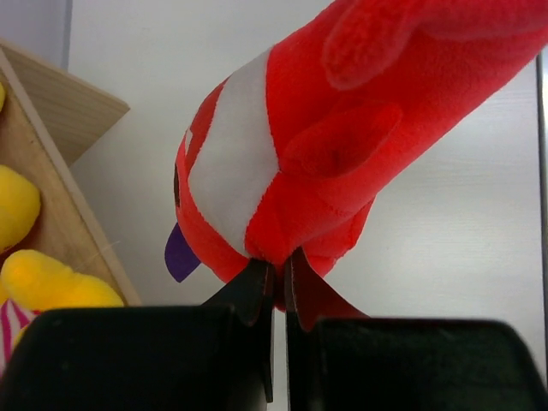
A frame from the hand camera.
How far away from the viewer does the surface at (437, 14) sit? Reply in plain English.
Looking through the camera, the surface at (437, 14) is about 3.0 inches away.

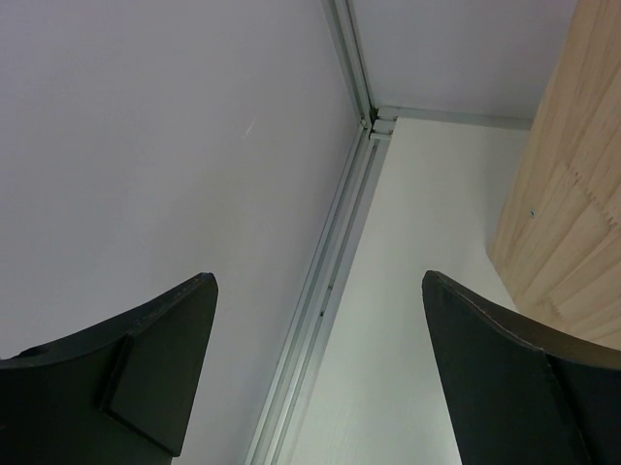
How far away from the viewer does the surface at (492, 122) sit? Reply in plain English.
Looking through the camera, the surface at (492, 122) is about 23.9 inches away.

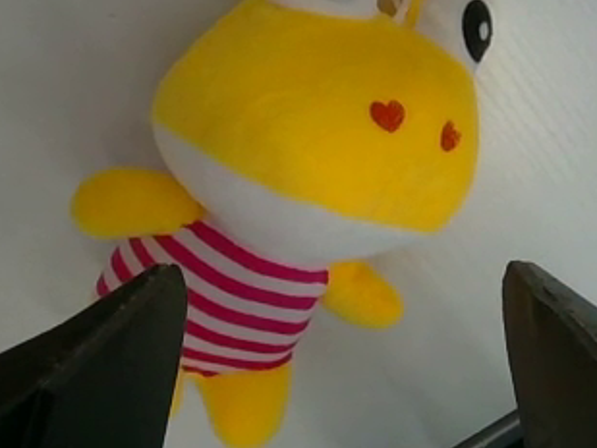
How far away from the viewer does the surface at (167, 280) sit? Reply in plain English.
Looking through the camera, the surface at (167, 280) is about 5.5 inches away.

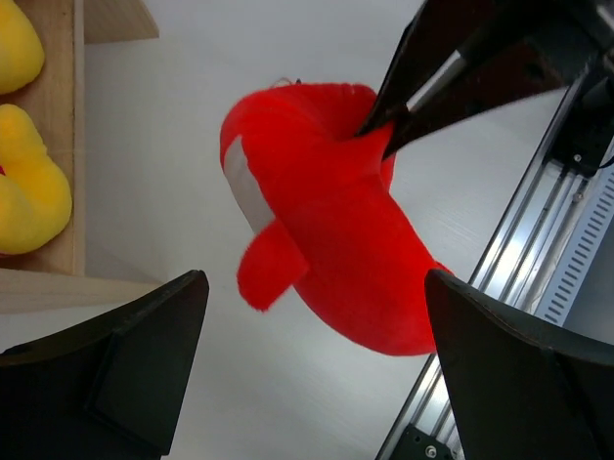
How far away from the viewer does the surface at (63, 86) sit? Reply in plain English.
Looking through the camera, the surface at (63, 86) is about 12.7 inches away.

